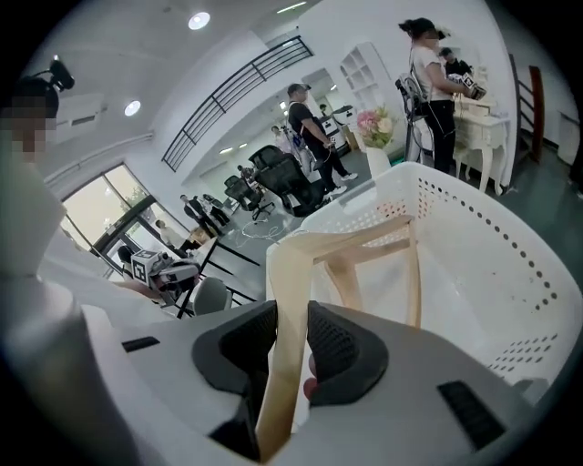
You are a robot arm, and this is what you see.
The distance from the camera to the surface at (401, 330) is 0.053 m.
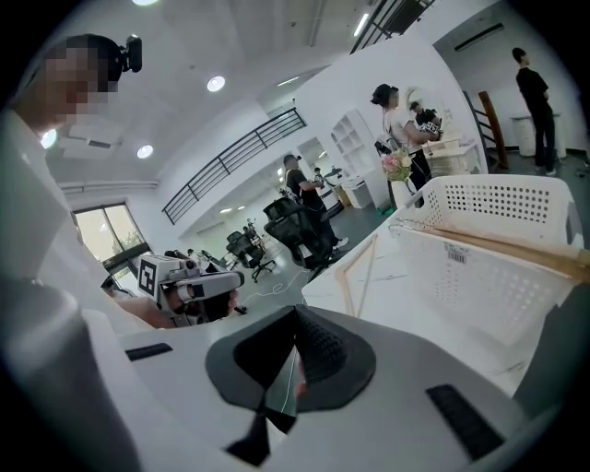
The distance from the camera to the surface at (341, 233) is 2.565 m.
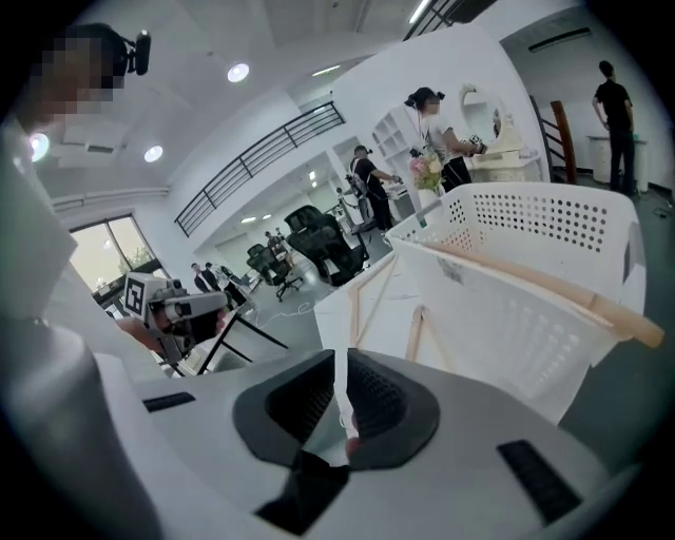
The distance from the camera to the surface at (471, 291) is 0.151 m.
